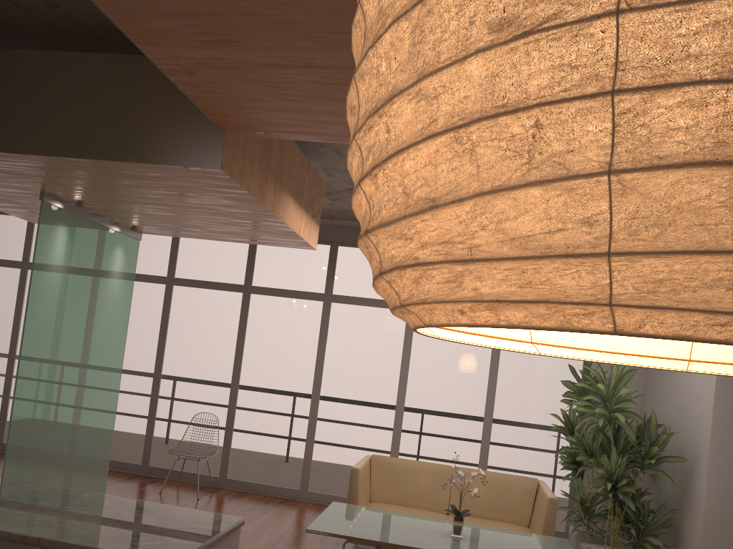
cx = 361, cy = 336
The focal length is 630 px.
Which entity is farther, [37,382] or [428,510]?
[428,510]

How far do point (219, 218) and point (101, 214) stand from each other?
43.5 inches

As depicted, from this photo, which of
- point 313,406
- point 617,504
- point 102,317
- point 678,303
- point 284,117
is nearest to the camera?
point 678,303

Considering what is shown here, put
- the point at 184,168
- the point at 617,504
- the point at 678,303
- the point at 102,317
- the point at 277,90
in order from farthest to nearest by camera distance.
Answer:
the point at 617,504 > the point at 102,317 > the point at 184,168 > the point at 277,90 > the point at 678,303

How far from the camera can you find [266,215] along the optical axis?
4.19 m

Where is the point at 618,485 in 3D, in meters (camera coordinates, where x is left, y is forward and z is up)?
(-2.18, 5.37, -1.28)

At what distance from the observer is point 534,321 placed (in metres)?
0.27

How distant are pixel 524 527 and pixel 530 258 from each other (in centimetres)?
605

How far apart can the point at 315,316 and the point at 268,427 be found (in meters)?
1.47

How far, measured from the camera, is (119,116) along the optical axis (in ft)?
10.9

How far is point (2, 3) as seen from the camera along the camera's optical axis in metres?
3.37

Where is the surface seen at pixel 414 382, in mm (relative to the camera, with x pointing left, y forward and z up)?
(-610, 7389, -542)

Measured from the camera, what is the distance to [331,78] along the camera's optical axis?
7.91 feet

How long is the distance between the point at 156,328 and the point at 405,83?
26.5 feet

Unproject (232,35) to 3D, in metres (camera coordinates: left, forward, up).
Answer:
(0.44, 2.17, 1.03)

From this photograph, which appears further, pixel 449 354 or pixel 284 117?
pixel 449 354

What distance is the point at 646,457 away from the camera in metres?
5.29

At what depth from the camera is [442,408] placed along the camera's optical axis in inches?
288

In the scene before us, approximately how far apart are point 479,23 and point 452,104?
0.10 feet

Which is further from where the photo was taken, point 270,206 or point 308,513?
point 308,513

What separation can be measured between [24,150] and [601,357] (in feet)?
12.0

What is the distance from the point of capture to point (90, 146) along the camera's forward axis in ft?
10.9

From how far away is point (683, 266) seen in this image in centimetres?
22
